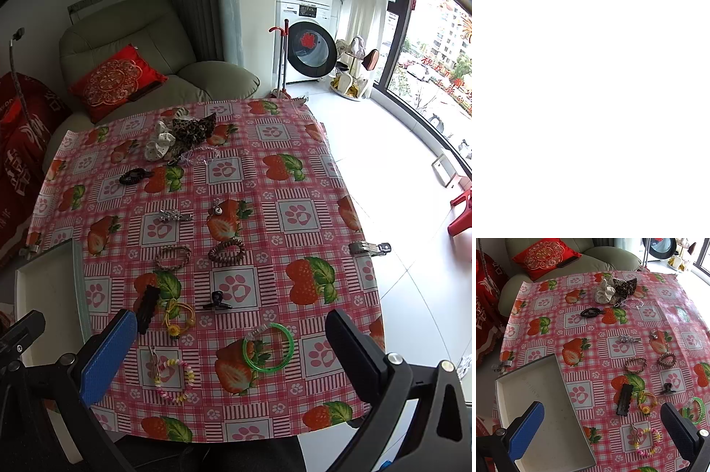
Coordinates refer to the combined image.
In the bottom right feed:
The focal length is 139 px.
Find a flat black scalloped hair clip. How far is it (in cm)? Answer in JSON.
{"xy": [623, 399], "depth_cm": 32.0}
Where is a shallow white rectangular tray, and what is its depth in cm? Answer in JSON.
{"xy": [521, 389], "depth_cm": 33.4}
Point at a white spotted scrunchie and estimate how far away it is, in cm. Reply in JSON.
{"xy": [606, 293], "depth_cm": 43.0}
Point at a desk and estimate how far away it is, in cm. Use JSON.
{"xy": [645, 317], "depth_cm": 43.0}
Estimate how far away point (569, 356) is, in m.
0.376
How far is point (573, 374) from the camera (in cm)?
35.5
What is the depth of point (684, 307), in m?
0.454
